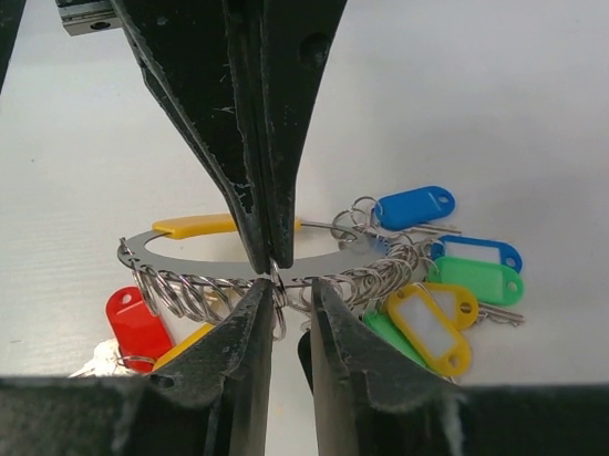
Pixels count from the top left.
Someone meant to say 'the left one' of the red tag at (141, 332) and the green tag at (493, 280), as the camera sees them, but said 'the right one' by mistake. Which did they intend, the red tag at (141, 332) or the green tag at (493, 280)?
The red tag.

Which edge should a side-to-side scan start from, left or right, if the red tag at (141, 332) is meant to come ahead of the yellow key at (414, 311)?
Left.

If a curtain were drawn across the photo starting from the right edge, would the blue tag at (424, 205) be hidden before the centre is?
Yes.

